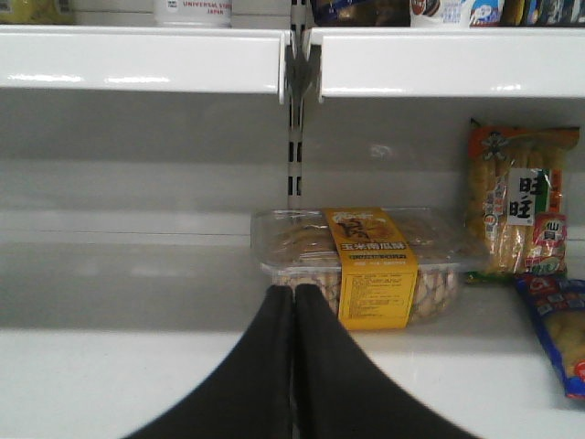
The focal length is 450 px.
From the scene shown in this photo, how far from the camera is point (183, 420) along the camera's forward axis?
0.201 feet

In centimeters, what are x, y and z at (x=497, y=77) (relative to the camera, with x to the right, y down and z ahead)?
(9.4, -5.9, 20.8)

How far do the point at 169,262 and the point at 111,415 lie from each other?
262 mm

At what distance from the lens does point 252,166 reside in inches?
24.47

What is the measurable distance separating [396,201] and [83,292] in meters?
0.42

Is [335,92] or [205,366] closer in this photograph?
[335,92]

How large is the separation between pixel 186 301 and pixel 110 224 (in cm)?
21.2

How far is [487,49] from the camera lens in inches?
8.15

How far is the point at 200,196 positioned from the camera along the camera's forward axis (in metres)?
0.64

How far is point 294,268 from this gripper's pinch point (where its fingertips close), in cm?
31.2

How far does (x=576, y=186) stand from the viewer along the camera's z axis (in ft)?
2.01

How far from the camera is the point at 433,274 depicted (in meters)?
0.44

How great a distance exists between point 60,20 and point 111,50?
0.35 meters

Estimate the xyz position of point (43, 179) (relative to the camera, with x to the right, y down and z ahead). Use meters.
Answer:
(-0.352, -0.036, 0.643)

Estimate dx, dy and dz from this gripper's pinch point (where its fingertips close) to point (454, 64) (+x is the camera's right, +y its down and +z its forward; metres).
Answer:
(0.074, -0.094, 0.087)

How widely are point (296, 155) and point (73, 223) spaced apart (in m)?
0.34

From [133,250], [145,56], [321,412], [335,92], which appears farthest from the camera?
[133,250]

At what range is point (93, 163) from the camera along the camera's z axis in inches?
24.83

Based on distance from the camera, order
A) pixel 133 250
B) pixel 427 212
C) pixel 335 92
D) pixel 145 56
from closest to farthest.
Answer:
pixel 335 92 → pixel 145 56 → pixel 427 212 → pixel 133 250

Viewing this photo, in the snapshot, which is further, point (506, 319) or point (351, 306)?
point (506, 319)

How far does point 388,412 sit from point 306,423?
0.064 ft

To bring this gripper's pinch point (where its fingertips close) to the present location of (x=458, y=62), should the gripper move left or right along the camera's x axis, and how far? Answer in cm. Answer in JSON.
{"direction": "right", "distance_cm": 7.6}

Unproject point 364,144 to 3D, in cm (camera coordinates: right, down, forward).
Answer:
(9.7, -8.2, 60.3)

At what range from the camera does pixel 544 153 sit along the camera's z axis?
55.0 centimetres

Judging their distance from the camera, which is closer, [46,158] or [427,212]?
[427,212]

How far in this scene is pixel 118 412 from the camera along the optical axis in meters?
0.38

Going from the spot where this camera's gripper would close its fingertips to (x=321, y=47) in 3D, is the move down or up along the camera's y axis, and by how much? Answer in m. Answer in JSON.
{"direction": "up", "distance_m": 0.104}
